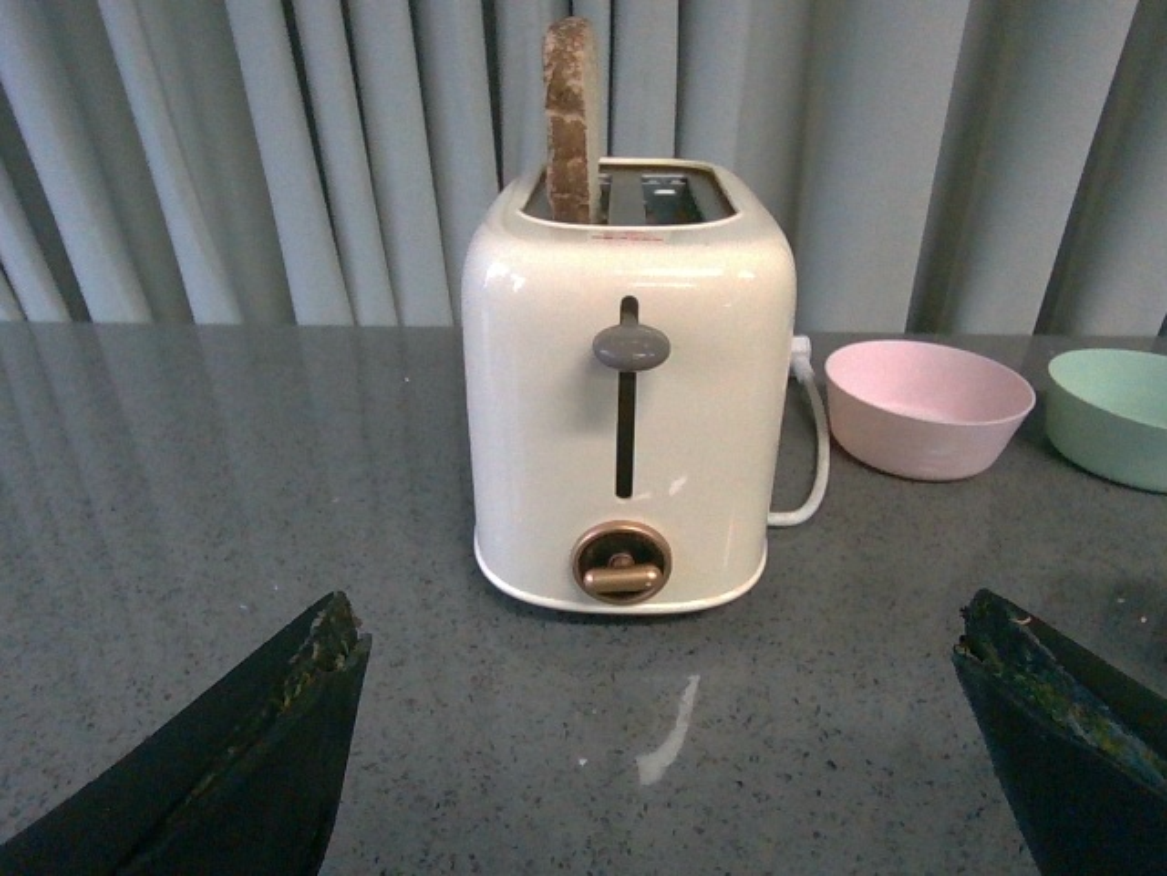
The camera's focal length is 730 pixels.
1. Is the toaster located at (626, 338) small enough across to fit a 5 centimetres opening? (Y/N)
N
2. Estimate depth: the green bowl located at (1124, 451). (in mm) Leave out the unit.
407
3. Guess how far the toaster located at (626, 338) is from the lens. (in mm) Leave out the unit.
232
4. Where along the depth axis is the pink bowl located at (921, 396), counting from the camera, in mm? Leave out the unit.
483
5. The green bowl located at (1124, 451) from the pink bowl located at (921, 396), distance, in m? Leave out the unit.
0.116
